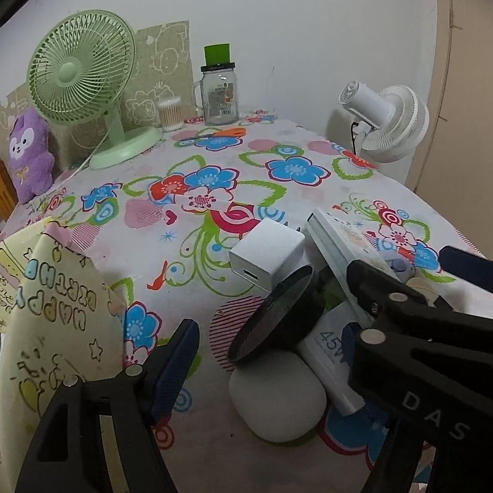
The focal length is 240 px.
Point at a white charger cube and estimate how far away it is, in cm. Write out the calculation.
Pixel: (266, 252)
Endpoints: (244, 278), (294, 229)
Size in pixels = √((294 − 244)² + (278 − 229)²) = 70 px
Physical size ≈ 5.3 cm
Distance from the camera = focal length × physical size ÷ size in pixels = 240 × 5.3 ÷ 70 = 18.2 cm
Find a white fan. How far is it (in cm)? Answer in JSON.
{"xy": [390, 117], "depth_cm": 54.2}
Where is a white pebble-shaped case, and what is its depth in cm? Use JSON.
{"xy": [278, 400], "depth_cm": 10.8}
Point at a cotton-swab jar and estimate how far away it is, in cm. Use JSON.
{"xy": [170, 113], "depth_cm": 42.0}
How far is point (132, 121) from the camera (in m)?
0.442
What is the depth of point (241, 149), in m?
0.342
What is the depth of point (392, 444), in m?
0.045
